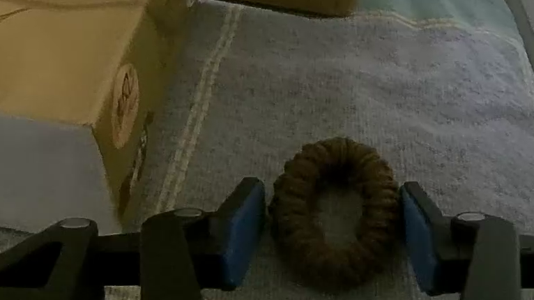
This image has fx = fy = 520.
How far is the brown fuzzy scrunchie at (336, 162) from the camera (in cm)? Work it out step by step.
Real size ≈ 4.6 cm
Edges: (325, 140), (345, 289)
Size in pixels = √((345 − 325)² + (289 − 140)²) = 150 px
Depth = focal length × real size / size in pixels = 520 × 4.6 / 150 = 15.9 cm
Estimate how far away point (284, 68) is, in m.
0.219
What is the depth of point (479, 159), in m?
0.195
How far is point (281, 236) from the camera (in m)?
0.147
